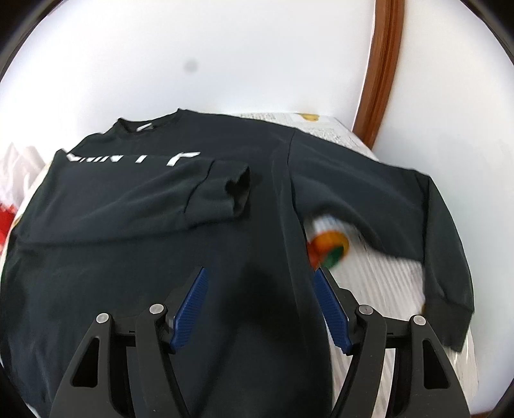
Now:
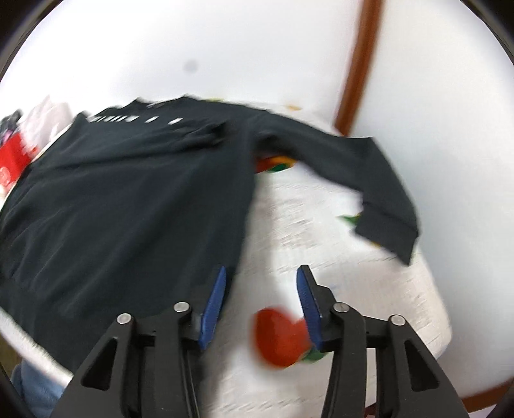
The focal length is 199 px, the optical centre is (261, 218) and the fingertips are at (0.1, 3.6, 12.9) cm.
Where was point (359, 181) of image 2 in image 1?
[422, 255]
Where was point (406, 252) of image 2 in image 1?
[459, 341]
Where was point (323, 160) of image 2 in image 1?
[381, 223]
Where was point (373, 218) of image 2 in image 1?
[436, 310]
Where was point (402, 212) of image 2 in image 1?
[461, 291]
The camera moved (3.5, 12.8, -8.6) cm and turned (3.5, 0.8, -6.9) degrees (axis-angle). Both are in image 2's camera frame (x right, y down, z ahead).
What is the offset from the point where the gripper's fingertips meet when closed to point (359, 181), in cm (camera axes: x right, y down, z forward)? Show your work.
Match in image 1: (422, 255)
Lens distortion: too large to triangulate
Estimated depth: about 29.4 cm
Right of the camera: about 15.9 cm
Down from the camera: about -6.0 cm
Offset = (right, down, depth) - fingertips = (15.9, -6.0, 29.4) - (0.1, 3.6, 12.9) = (15.8, -9.6, 16.5) cm
Between the fingers? no
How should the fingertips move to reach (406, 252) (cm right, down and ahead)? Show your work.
Match in image 1: (459, 341)
Lens distortion: too large to triangulate
Estimated depth: about 20.3 cm
Right of the camera: about 18.6 cm
Down from the camera: about 4.4 cm
Offset = (right, down, depth) - fingertips = (18.6, 4.4, 20.3) - (0.1, 3.6, 12.9) = (18.5, 0.8, 7.4) cm
Between the fingers? no
